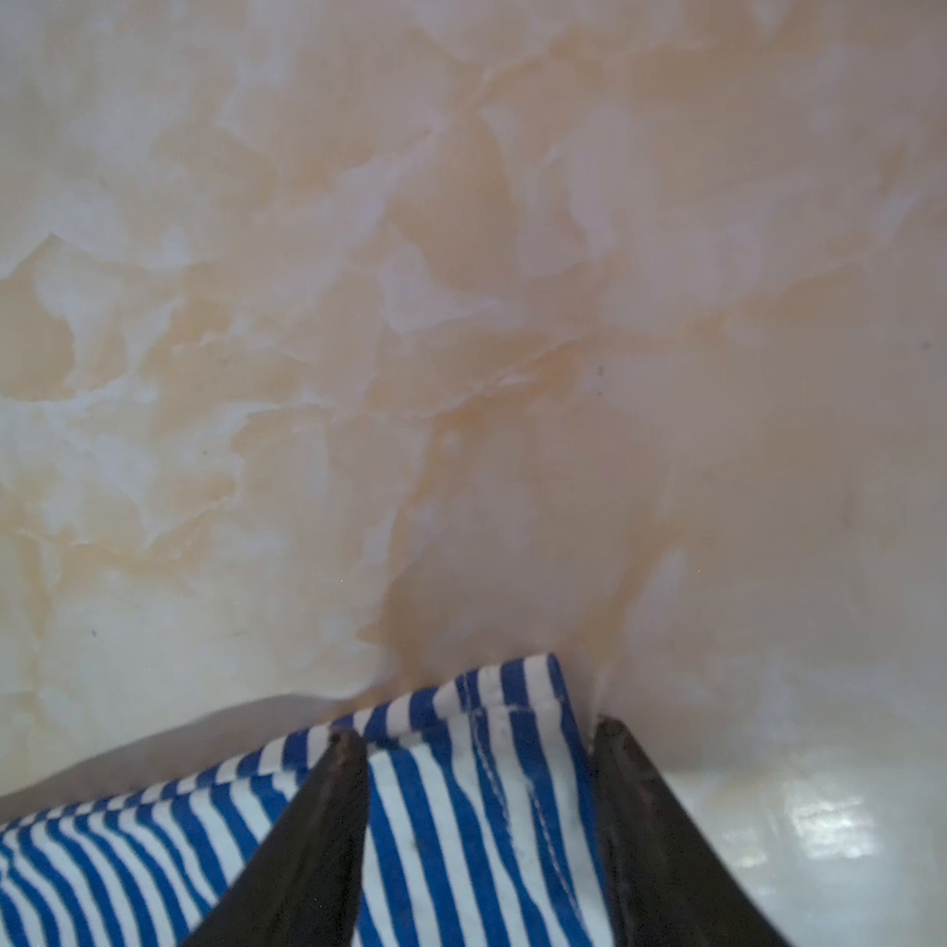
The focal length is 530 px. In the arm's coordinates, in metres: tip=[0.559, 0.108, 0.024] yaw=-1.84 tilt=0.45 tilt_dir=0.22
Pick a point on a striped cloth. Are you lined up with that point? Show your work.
Striped cloth: pixel (480, 862)
Where the gripper would land: (478, 738)
Error right in the image ≈ 0.000 m
Error up in the image ≈ -0.025 m
Image right, in the arm's axes = (cos(yaw), sin(yaw)) = (cos(-1.84), sin(-1.84)) = (-0.266, -0.964)
Image up, in the arm's axes = (-sin(yaw), cos(yaw)) = (0.964, -0.266)
Move = error right × image right + error up × image up = 0.000 × (-0.266, -0.964) + (-0.025) × (0.964, -0.266) = (-0.024, 0.007) m
Target = tip + move = (0.559, 0.108) + (-0.024, 0.007) = (0.535, 0.115) m
Length of the move = √((-0.024)² + 0.007²) = 0.025 m
Lined up (within 0.02 m)? 0.025 ≥ 0.02, so no
